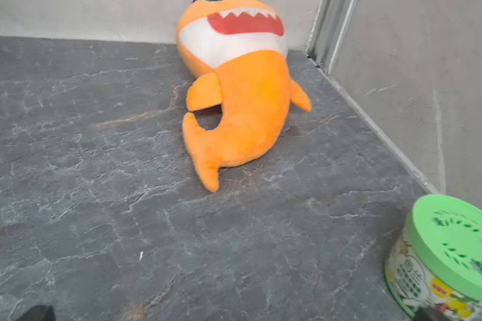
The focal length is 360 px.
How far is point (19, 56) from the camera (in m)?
0.386
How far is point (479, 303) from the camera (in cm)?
20.8
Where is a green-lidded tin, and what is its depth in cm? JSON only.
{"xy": [458, 256], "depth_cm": 21.8}
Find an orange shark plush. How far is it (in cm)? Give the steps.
Position in the image: (240, 91)
Endpoints: (186, 98), (287, 64)
Size in pixels = sqrt((287 - 186)^2 + (98 - 64)^2) = 107 px
Actual size ≈ 10.0 cm
Depth = focal length * actual size / size in pixels = 360 * 10.0 / 107 = 33.6 cm
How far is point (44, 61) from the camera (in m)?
0.387
